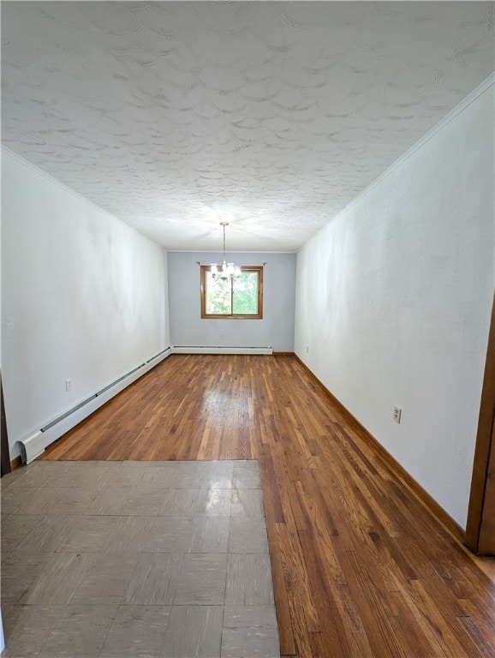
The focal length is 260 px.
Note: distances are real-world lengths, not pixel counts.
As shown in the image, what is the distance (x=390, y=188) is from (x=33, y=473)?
3737 mm

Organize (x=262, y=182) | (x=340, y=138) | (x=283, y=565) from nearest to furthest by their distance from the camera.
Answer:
(x=283, y=565) → (x=340, y=138) → (x=262, y=182)

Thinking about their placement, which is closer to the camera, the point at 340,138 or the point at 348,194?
the point at 340,138

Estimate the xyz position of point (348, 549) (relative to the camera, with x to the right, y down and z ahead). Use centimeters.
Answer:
(56, 121, 141)

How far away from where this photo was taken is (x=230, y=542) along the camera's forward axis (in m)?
1.44

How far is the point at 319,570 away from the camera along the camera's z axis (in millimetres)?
1300

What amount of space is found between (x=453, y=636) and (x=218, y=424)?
2.13 m

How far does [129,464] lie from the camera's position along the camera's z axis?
83.8 inches

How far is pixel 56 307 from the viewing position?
8.39ft

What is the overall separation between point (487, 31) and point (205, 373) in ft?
15.3

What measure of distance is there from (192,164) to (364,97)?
4.34 feet

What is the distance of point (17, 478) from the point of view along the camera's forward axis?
1952 mm

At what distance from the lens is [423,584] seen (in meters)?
1.24

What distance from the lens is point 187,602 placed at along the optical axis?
3.82 ft

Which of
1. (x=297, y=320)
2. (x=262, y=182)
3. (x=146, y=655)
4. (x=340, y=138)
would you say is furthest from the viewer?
(x=297, y=320)

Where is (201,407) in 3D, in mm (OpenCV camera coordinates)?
(-589, 1008, 3297)

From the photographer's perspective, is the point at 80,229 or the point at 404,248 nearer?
the point at 404,248

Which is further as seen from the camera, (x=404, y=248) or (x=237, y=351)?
(x=237, y=351)

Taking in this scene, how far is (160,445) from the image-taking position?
2.42m

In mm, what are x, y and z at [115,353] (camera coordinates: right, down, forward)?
(-1925, 355, 3729)

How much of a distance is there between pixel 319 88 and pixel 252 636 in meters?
2.58

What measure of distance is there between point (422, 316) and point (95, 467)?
9.10 ft

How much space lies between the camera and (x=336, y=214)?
11.2 ft
